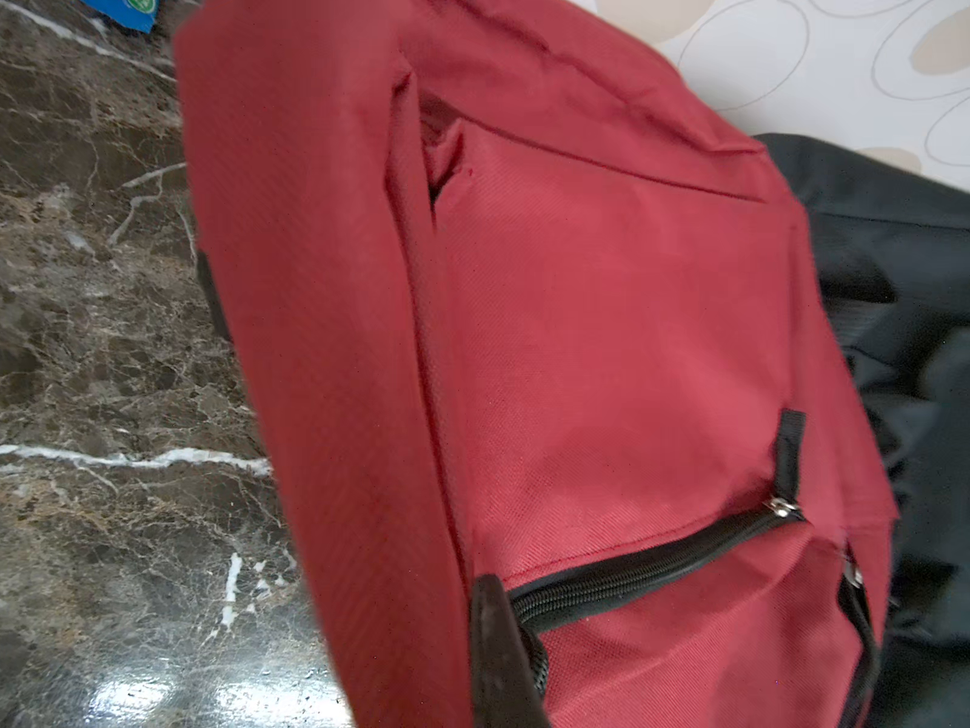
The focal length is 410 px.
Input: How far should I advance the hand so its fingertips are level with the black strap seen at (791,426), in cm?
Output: 11.0 cm or so.
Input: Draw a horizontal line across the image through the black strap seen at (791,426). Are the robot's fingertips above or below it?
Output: The robot's fingertips appear below the black strap seen at (791,426) in the image.
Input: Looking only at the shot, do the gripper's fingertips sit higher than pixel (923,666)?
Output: Yes.
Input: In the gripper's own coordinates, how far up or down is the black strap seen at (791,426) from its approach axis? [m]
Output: Move the gripper 0.033 m down.
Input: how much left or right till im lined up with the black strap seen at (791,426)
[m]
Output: 0.168 m to the right, more or less.
